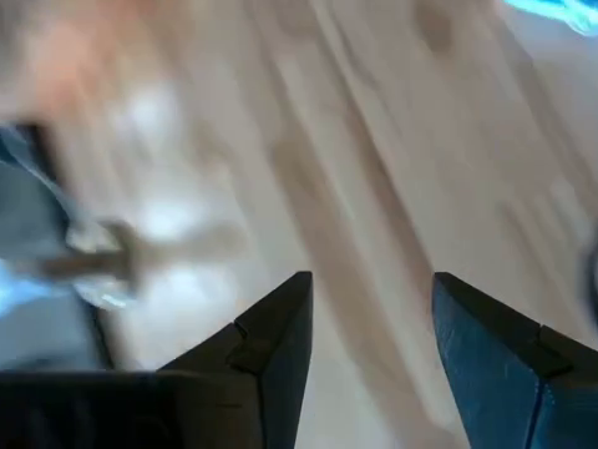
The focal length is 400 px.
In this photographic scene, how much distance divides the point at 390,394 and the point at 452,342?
210mm

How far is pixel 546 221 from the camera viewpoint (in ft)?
0.668

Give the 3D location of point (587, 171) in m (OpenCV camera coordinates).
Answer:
(0.146, -0.027, 0.190)

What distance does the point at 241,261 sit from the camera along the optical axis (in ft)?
1.165

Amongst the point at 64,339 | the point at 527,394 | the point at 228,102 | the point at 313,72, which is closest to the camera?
the point at 527,394

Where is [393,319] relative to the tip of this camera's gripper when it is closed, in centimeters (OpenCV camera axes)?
(4.3, 4.4, 16.0)

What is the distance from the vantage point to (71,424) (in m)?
0.038

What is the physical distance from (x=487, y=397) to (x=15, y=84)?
550mm

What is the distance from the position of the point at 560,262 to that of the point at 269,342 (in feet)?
0.642

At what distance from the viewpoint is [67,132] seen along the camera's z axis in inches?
20.87

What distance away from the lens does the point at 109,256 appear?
18.13 inches

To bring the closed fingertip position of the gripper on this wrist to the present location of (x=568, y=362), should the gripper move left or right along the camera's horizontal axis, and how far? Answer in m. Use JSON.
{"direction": "right", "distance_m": 0.020}

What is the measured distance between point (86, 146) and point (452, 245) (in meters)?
0.449

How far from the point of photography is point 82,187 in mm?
517

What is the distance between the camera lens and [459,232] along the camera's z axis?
0.234 m

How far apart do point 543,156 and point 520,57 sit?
2.14 inches

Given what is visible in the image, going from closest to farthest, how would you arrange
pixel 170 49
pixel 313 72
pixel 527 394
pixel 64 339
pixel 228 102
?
pixel 527 394, pixel 313 72, pixel 228 102, pixel 170 49, pixel 64 339

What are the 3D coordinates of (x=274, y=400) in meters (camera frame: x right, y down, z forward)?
(-0.004, 0.029, 0.067)

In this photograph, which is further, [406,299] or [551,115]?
[406,299]

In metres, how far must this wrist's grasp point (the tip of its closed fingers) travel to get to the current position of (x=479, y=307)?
0.033

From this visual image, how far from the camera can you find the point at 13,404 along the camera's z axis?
1.47 inches

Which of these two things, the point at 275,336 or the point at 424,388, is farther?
the point at 424,388

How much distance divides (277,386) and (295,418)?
22 mm

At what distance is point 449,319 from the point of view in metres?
0.089

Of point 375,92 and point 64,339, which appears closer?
point 375,92

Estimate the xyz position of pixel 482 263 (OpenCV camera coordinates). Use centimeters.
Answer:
(10.8, 2.3, 22.7)

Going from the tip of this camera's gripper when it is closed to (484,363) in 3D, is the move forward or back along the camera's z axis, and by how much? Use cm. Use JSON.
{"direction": "back", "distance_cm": 3.6}
